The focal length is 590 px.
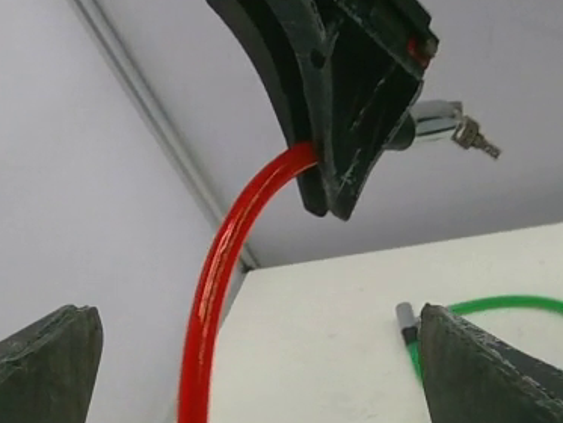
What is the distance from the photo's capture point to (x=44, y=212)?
714 mm

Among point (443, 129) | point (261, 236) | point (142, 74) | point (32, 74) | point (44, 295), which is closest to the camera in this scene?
point (443, 129)

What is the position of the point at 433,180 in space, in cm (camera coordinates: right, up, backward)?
(21.3, 4.2, -84.3)

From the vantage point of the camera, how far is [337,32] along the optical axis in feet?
0.883

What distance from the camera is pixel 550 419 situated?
80mm

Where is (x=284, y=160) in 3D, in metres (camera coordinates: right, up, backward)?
(0.001, 0.023, -0.277)

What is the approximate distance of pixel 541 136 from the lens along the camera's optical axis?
0.759 meters

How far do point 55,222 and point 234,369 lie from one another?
315mm

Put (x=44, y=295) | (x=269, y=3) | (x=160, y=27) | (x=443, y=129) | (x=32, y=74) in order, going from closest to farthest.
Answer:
(x=269, y=3), (x=443, y=129), (x=44, y=295), (x=32, y=74), (x=160, y=27)

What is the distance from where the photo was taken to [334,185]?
292 millimetres

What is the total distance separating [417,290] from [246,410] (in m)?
0.272

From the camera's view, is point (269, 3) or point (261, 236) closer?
point (269, 3)

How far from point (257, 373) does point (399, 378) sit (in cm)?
20.5

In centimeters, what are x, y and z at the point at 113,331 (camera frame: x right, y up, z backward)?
(-22.2, -15.9, -76.8)

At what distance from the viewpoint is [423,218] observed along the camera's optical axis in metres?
0.888

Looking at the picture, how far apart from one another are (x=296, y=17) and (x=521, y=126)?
0.579m

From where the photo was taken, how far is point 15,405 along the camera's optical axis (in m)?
0.097

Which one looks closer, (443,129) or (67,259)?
(443,129)

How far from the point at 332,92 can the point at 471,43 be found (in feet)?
1.643

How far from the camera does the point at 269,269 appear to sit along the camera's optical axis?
985 mm

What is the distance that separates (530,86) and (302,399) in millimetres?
466

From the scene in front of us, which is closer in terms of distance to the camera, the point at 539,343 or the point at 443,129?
the point at 443,129

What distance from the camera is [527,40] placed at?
0.694 m
